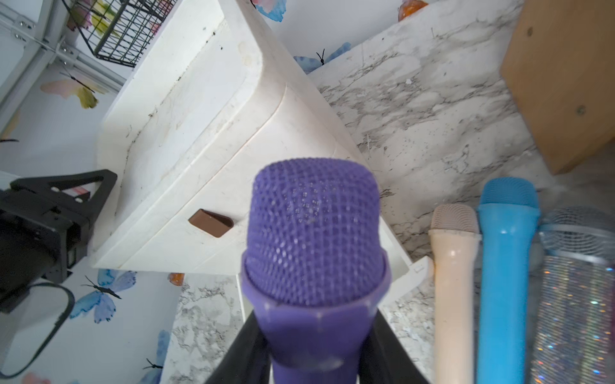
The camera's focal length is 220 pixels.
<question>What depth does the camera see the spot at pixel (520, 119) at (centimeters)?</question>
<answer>Roughly 26.3 centimeters.</answer>
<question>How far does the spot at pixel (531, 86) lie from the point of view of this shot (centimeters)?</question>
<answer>Looks like 23.5 centimeters.</answer>
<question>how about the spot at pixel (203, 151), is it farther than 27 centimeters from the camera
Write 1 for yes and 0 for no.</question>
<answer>0</answer>
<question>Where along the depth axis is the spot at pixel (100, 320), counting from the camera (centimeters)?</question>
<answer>It's about 48.4 centimeters away.</answer>
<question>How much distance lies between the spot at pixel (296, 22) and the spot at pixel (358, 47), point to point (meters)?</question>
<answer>Straight line: 0.141 meters.</answer>
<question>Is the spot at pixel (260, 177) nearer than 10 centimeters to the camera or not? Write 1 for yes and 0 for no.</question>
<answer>1</answer>
